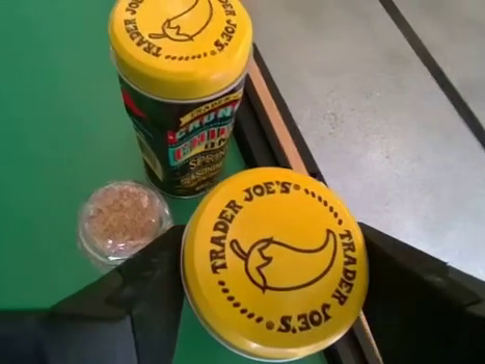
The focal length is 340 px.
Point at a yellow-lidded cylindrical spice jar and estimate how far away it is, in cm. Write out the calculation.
Position in the image: (275, 259)
Edge pixels: (182, 263), (367, 263)
Size in pixels = 367 - 182 = 185 px
Actual size ≈ 4.7 cm
Distance = focal length × actual size / size in pixels = 340 × 4.7 / 185 = 8.6 cm
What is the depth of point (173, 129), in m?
0.13
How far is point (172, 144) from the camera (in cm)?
13.9
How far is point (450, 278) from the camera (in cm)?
6.8
